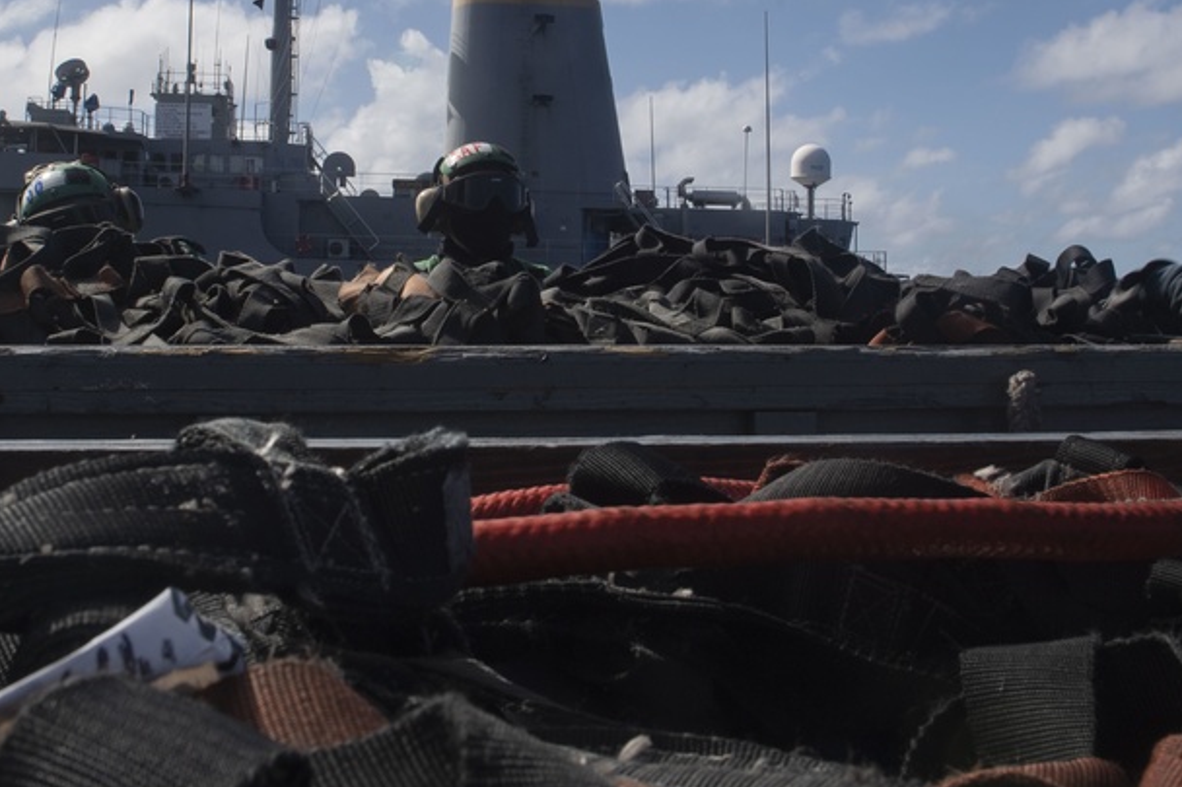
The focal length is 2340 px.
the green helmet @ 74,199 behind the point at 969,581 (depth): 8.4 ft
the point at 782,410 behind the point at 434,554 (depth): 4.7 ft
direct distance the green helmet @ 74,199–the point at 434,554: 9.7 ft
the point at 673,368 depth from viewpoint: 11.3 ft
